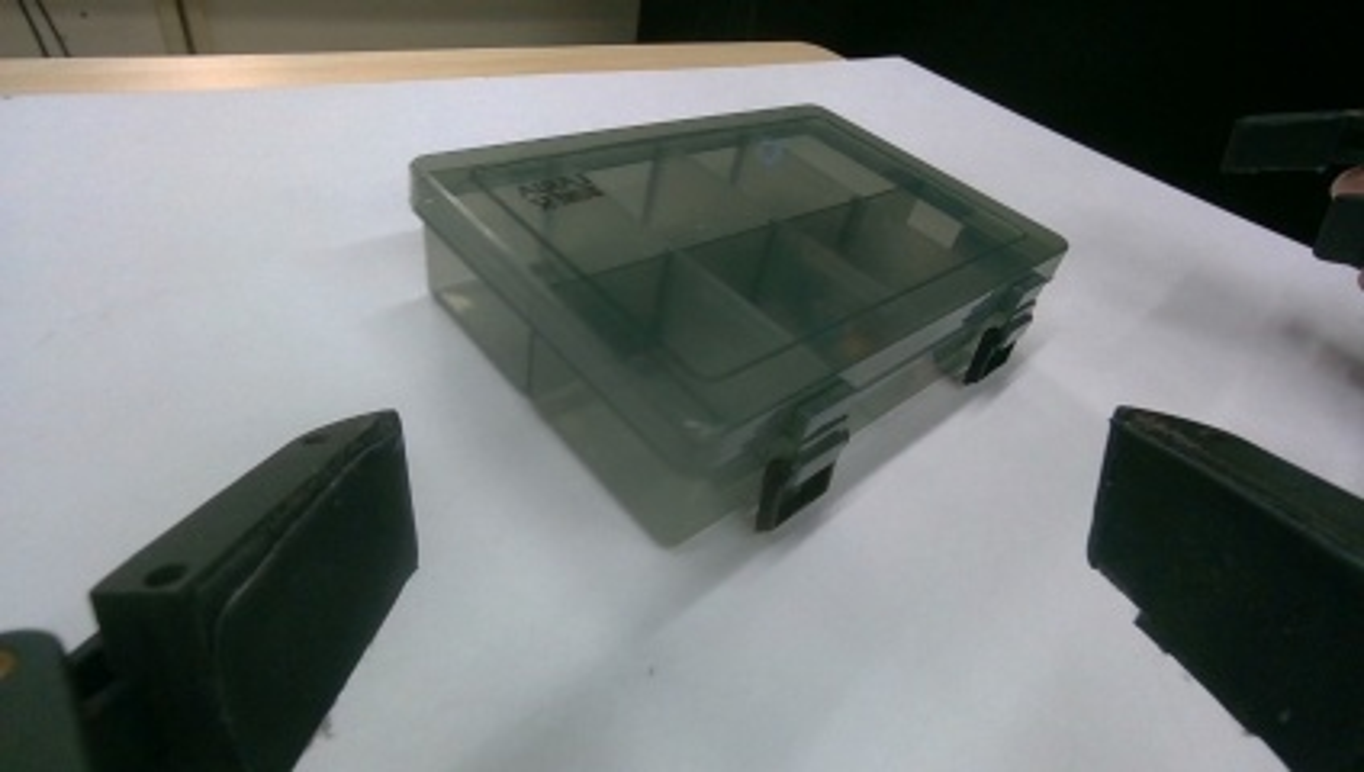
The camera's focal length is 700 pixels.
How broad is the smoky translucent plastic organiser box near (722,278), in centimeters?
19.4 centimeters.
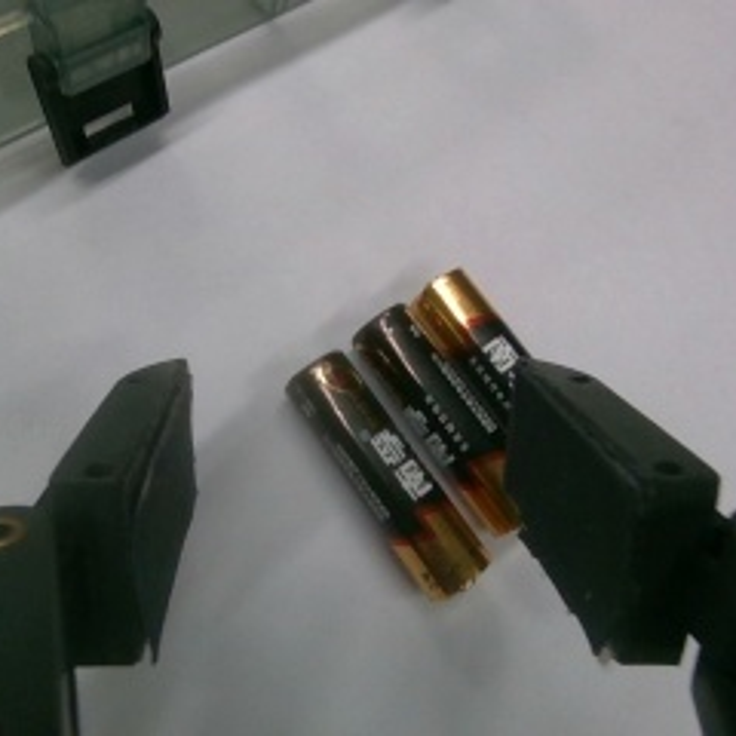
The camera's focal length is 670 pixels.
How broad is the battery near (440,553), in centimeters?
1.3 centimeters.
